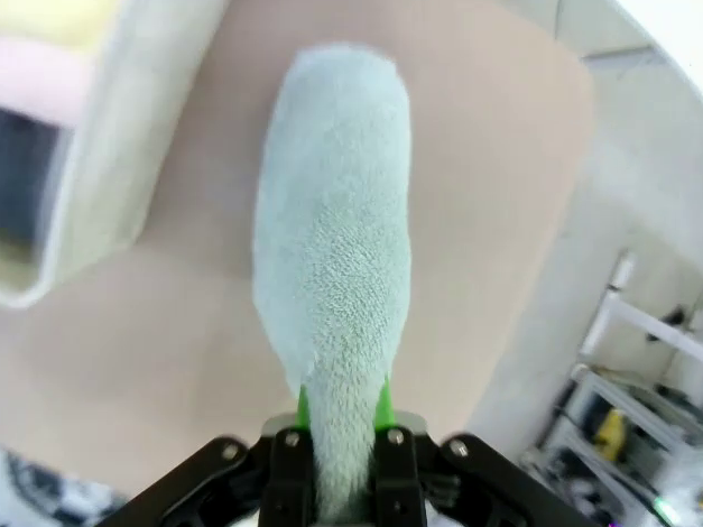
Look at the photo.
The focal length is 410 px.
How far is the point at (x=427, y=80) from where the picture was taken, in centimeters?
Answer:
I'd say 29.8 centimeters.
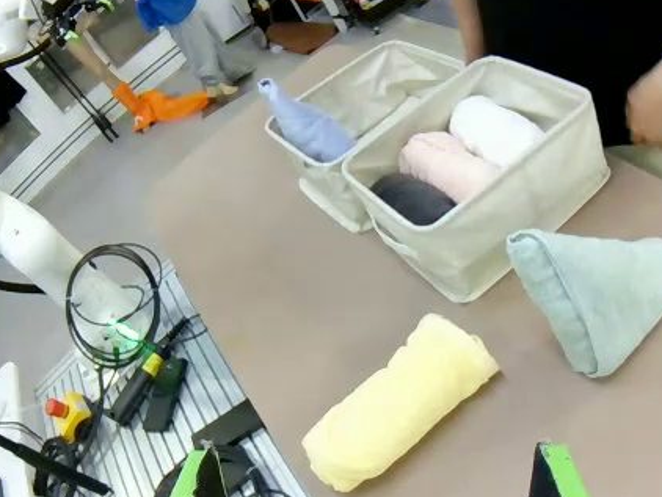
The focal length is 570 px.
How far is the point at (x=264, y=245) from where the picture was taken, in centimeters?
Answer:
I'd say 94.9 centimeters.
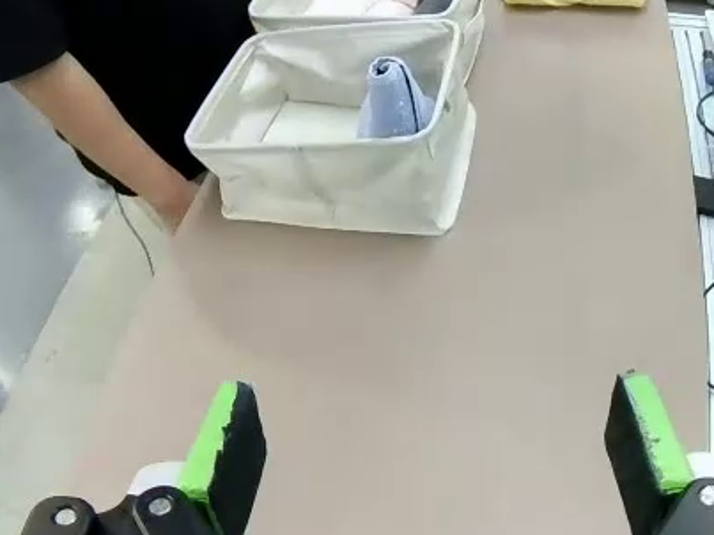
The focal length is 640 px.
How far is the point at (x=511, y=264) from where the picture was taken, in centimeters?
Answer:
I'd say 64.4 centimeters.
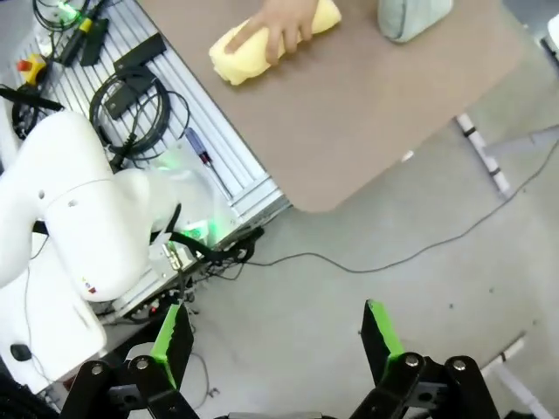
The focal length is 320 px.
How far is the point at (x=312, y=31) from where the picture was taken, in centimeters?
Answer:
I'd say 46.9 centimeters.
